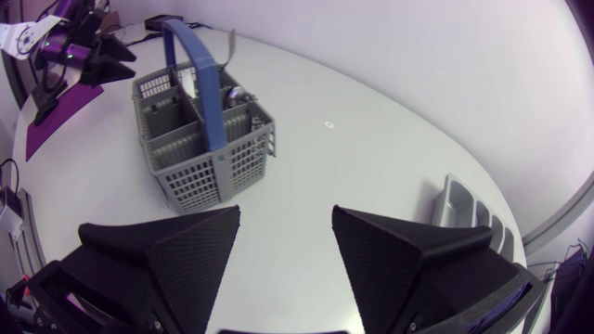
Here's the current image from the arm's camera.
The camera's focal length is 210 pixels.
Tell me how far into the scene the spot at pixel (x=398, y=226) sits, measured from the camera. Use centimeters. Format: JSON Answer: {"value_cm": 6.4}
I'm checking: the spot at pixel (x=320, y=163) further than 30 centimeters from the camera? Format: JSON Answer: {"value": true}
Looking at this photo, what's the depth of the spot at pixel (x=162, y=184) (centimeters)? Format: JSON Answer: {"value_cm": 19.2}
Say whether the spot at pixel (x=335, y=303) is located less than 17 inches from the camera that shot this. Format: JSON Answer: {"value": true}
